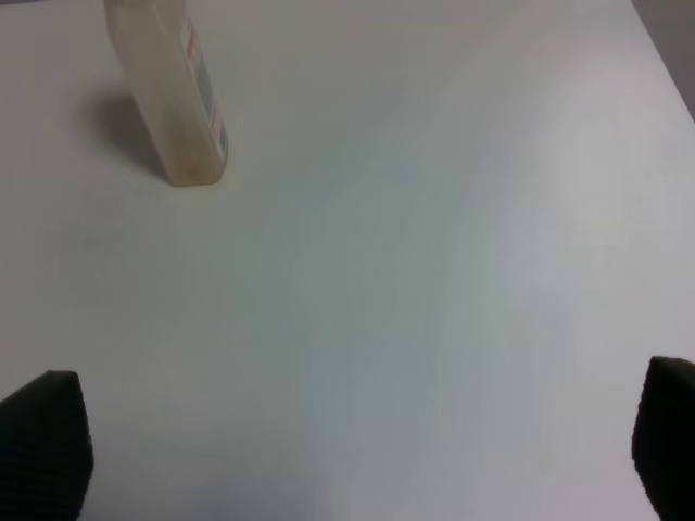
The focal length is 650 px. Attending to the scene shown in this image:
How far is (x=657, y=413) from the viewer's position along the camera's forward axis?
0.12m

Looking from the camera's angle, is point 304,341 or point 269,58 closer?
point 304,341

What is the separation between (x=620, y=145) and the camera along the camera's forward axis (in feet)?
1.72

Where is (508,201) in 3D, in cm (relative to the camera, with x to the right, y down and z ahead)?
(12.4, -4.8, 49.5)

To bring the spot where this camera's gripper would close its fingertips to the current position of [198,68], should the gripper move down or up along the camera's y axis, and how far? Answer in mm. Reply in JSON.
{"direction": "up", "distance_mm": 165}

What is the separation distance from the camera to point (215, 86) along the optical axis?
596 mm

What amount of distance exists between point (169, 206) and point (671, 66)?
0.45 metres

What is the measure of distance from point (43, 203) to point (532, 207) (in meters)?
0.38

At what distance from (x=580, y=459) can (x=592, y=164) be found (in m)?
0.24

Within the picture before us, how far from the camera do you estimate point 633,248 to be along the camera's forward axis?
0.46m

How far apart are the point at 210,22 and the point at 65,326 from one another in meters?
0.36

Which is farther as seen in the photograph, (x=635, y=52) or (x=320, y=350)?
(x=635, y=52)

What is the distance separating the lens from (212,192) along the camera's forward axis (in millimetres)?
514

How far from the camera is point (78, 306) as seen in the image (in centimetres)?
45.4

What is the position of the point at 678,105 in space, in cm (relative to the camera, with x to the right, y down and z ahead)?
(27.7, -13.2, 55.1)

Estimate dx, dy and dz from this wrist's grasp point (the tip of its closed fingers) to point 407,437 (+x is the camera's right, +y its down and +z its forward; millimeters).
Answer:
(32, 71, 265)

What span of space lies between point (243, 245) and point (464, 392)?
0.626 ft

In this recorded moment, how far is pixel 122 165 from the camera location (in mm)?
538

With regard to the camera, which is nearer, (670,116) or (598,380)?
(598,380)

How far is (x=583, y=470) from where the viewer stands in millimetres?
369

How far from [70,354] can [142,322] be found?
0.05 metres

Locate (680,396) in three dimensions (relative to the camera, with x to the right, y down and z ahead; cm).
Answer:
(5.5, 2.2, 10.8)

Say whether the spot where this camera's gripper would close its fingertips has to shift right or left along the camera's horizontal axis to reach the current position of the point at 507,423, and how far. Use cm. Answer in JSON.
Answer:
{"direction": "right", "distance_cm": 9.1}

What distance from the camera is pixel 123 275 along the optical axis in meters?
0.47

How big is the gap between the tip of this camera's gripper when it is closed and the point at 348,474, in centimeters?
26.9
